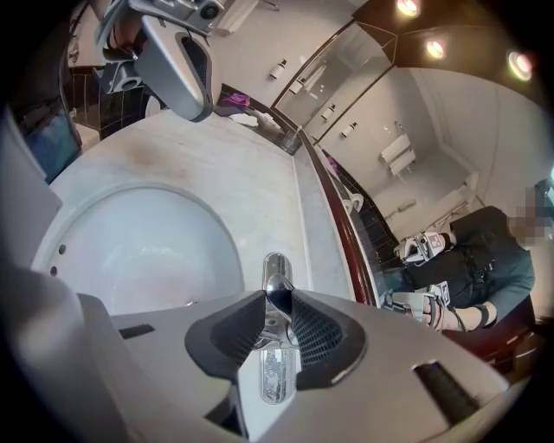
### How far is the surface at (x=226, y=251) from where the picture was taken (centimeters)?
21.7 cm from the camera.

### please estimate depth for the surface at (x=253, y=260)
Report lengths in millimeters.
The camera is 236 mm from the surface at (x=253, y=260).

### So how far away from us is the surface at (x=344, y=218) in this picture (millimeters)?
Around 275 mm.

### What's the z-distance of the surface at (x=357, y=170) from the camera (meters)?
The depth is 1.277 m.

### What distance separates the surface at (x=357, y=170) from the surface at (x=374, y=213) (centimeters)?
Around 60.2 cm, point to point.

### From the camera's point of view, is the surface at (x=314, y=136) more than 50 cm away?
Yes.

